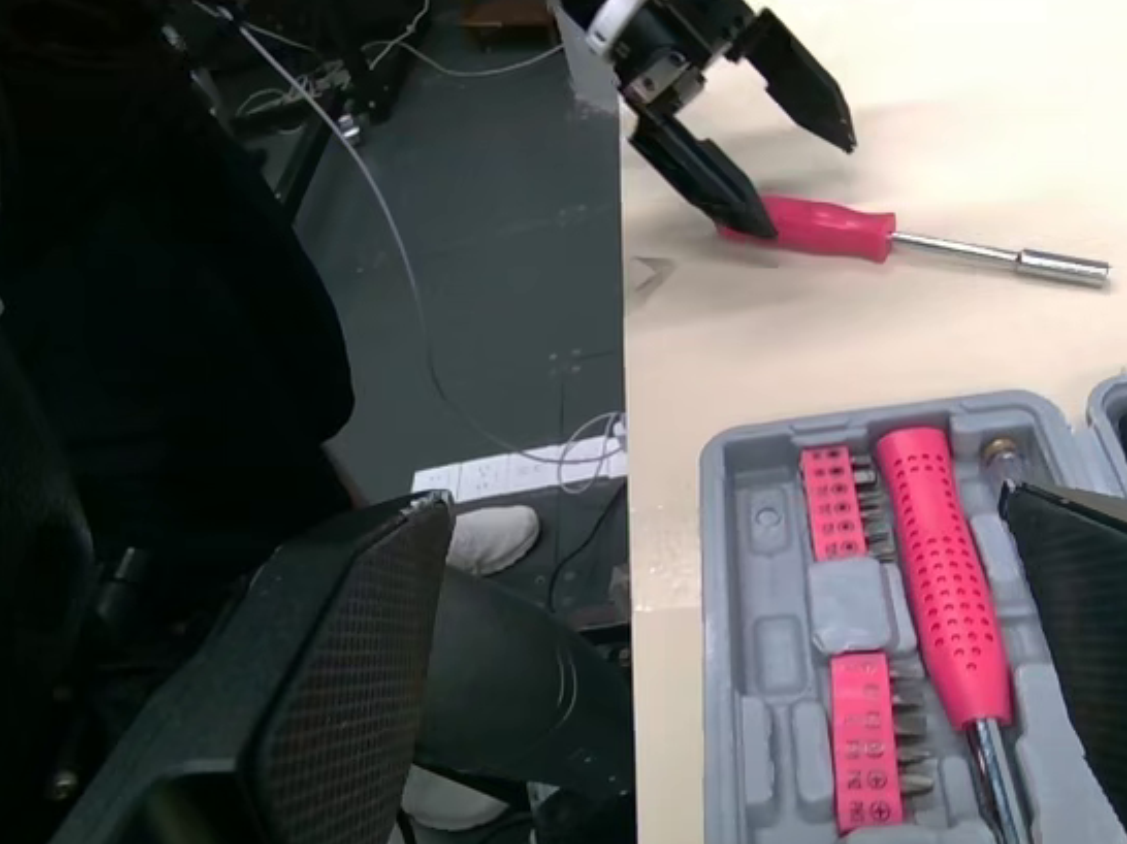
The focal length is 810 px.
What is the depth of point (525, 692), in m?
0.44
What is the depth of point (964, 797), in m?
0.21
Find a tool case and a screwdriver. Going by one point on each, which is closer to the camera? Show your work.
Tool case: pixel (785, 613), depth ~ 25.7 cm
Screwdriver: pixel (818, 228), depth ~ 36.7 cm
Compare the depths: 25.7 < 36.7
Answer: tool case
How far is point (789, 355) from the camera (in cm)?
34.6
